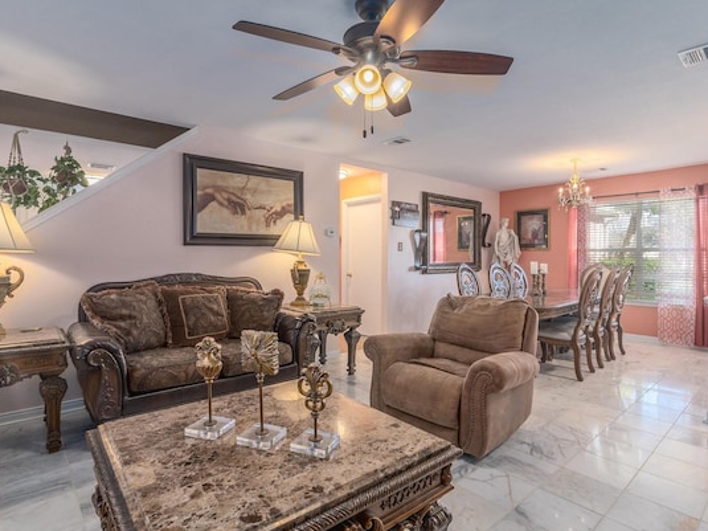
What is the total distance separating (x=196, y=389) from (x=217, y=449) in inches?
57.9

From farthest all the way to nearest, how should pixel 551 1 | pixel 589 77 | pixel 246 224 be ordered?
pixel 246 224
pixel 589 77
pixel 551 1

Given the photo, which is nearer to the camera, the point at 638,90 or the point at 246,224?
the point at 638,90

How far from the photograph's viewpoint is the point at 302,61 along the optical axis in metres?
2.38

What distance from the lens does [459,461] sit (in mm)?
2220

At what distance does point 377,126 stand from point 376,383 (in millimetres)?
2276

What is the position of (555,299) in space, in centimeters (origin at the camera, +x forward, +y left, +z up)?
(431, -220, -38)

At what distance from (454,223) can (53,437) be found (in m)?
5.49

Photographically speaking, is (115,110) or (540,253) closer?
(115,110)

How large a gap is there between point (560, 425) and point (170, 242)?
11.1 ft

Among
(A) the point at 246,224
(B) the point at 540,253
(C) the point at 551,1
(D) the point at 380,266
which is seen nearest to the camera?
(C) the point at 551,1

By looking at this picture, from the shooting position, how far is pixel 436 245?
235 inches

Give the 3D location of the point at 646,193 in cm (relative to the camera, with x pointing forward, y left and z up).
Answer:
(542, -402, 98)

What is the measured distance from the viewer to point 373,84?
1860mm

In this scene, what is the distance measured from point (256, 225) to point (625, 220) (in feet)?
17.0

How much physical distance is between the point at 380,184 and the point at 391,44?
3690 mm

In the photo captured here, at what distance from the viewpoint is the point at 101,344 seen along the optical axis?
2295 millimetres

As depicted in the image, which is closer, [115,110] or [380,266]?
[115,110]

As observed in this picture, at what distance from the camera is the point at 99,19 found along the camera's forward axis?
198 cm

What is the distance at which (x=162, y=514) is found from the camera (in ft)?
3.18

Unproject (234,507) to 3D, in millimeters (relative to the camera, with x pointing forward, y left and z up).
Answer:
(996, 303, -617)

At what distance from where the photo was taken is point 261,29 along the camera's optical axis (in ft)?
5.33

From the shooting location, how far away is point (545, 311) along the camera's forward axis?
12.3 feet
